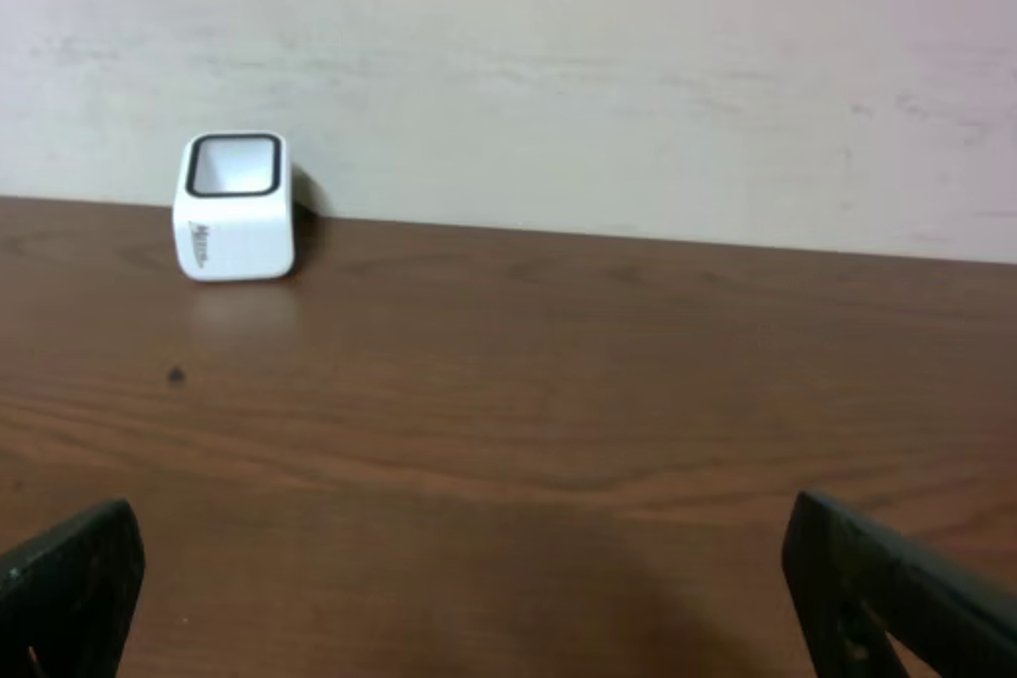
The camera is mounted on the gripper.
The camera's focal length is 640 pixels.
Input: What's the scanner's width?
Output: 85 millimetres
